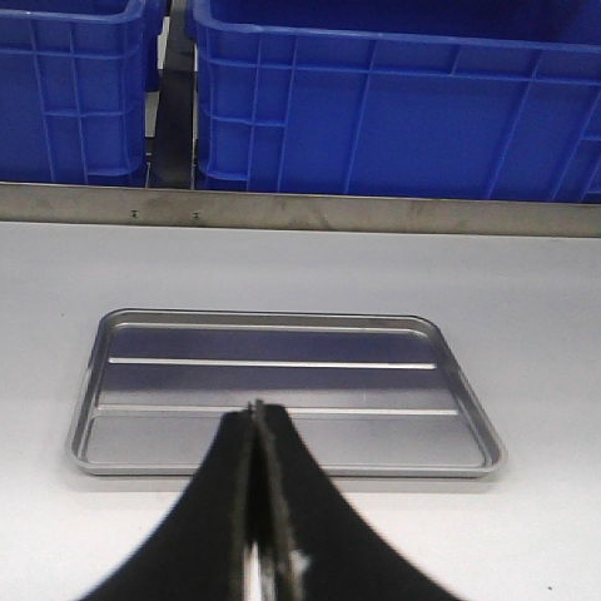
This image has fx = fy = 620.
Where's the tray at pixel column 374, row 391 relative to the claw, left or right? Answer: right
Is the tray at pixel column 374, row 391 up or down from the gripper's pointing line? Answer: down
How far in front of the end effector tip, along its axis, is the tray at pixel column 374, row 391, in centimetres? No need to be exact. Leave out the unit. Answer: 24
